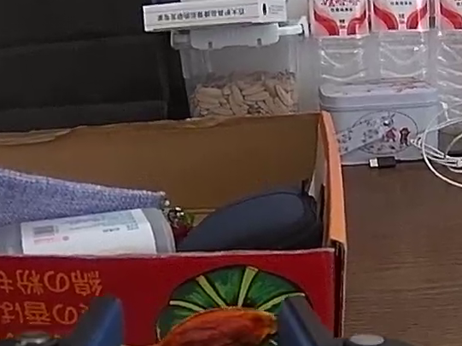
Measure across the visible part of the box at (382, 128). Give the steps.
Actual span ≈ 6.4 cm
Endpoints: (381, 83), (384, 156)
Span in the image = √((384 - 381)² + (156 - 83)²) = 73 px
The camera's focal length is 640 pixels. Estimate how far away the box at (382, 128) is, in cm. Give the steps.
Depth = focal length · actual span / span in the image = 640 · 6.4 / 73 = 56.1 cm
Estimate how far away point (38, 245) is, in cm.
25.9
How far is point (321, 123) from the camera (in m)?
0.408
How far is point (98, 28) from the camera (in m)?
0.581
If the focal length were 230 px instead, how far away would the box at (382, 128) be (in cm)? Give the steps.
Depth = focal length · actual span / span in the image = 230 · 6.4 / 73 = 20.2 cm
